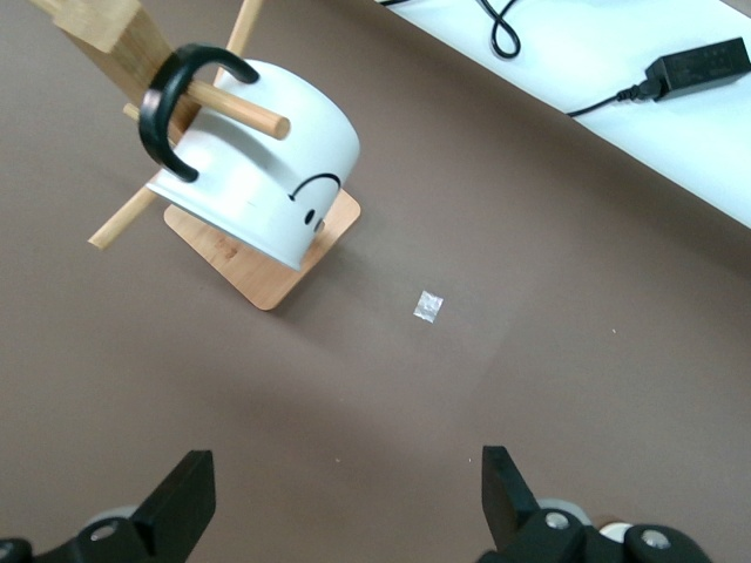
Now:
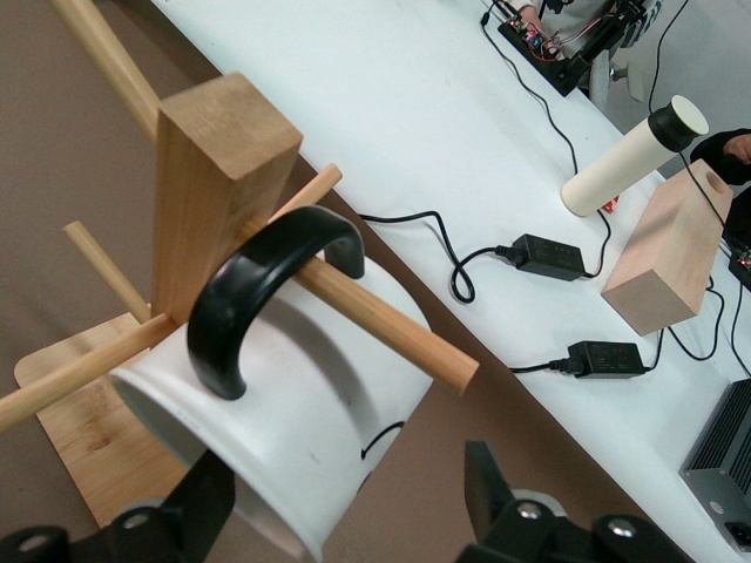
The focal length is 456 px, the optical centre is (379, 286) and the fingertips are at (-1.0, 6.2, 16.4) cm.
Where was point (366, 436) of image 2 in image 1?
[289, 186]
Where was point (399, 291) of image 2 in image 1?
[295, 82]
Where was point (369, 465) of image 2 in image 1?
[303, 204]
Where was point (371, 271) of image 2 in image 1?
[267, 74]
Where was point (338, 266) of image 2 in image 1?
[236, 78]
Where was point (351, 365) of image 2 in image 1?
[261, 144]
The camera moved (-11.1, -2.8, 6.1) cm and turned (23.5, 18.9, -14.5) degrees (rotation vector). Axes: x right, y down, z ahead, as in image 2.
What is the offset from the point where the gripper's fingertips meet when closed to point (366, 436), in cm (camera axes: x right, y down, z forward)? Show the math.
In image 1: (289, 186)
Lens distortion: small
Without the rotation = (289, 186) rotated by (-23.5, -18.9, 14.5) degrees = (125, 332)
Parallax in x = 125 − 366 = -241 px
Pixels from centre = 125 − 379 = -254 px
Depth = (focal length × move right − pixels from centre × move ahead) ÷ parallax = (456 × (-11.1) − (-254) × 6.1) ÷ (-241) = (-5061.6 − (-1549.4)) ÷ (-241) = -3512.2 ÷ (-241) = 14.6 cm
Right of the camera = (x − centre x) × depth ÷ focal length = (366 − 379) × 14.6 ÷ 456 = -0.4 cm
Down from the camera = (y − centre y) × depth ÷ focal length = (436 − 286) × 14.6 ÷ 456 = 4.8 cm
Offset = (right, down, depth) − fingertips = (-0.4, 4.8, 14.6) − (-1.0, 6.2, 16.4) = (0.6, -1.4, -1.8) cm
Between the fingers? maybe
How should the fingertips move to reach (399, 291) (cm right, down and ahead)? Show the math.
In image 1: (295, 82)
Lens distortion: small
Without the rotation = (295, 82) rotated by (-23.5, -18.9, 14.5) degrees = (174, 238)
Parallax in x = 174 − 399 = -225 px
Pixels from centre = 174 − 379 = -205 px
Depth = (focal length × move right − pixels from centre × move ahead) ÷ parallax = (456 × (-11.1) − (-205) × 6.1) ÷ (-225) = (-5061.6 − (-1250.5)) ÷ (-225) = -3811.1 ÷ (-225) = 16.9 cm
Right of the camera = (x − centre x) × depth ÷ focal length = (399 − 379) × 16.9 ÷ 456 = 0.7 cm
Down from the camera = (y − centre y) × depth ÷ focal length = (291 − 286) × 16.9 ÷ 456 = 0.2 cm
Offset = (right, down, depth) − fingertips = (0.7, 0.2, 16.9) − (-1.0, 6.2, 16.4) = (1.7, -6.0, 0.5) cm
Between the fingers? no
